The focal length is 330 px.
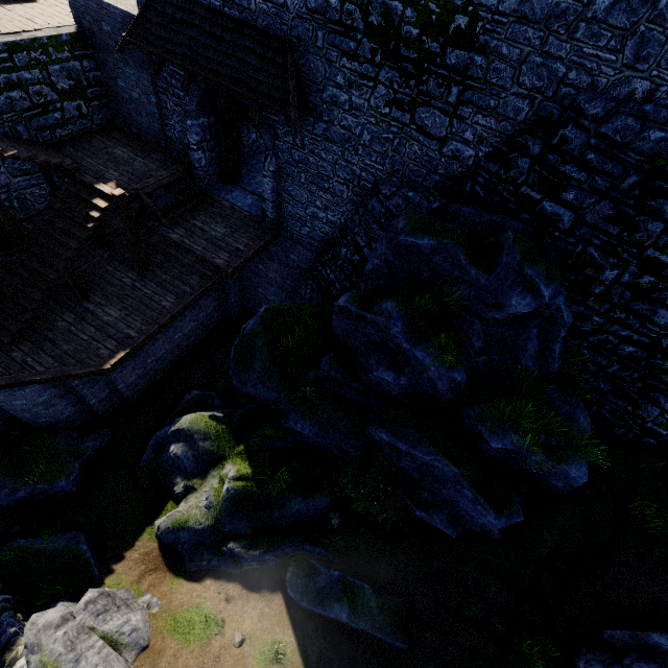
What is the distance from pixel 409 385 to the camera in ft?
28.9

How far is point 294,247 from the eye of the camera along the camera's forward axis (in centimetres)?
1296

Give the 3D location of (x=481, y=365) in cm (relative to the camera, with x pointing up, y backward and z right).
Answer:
(-85, -895, 396)

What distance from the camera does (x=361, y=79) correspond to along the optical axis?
8.16 meters

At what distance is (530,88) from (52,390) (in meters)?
15.5

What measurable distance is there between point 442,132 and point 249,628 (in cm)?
1445

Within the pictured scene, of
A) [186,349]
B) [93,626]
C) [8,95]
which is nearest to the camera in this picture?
[93,626]

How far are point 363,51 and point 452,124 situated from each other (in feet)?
8.73

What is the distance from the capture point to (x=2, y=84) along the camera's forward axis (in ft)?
32.2

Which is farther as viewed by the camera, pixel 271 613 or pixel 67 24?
pixel 67 24

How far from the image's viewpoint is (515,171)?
25.3ft

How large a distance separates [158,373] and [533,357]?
14.3 meters

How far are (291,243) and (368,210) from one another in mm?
3859

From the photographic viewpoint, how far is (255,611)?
1012 centimetres

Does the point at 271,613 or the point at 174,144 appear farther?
the point at 174,144

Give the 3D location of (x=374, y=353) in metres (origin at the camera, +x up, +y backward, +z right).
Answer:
(-0.52, -9.04, 1.09)

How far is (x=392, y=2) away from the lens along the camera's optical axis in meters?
6.95

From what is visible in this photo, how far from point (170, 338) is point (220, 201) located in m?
6.04

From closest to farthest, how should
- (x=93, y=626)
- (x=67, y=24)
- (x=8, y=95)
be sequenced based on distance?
(x=93, y=626) → (x=8, y=95) → (x=67, y=24)

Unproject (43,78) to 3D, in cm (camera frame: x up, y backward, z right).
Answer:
(807, -1056, -919)

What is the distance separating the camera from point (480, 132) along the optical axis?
25.3 feet

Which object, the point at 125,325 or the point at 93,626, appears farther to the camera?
the point at 125,325

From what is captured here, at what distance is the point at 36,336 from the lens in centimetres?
1087
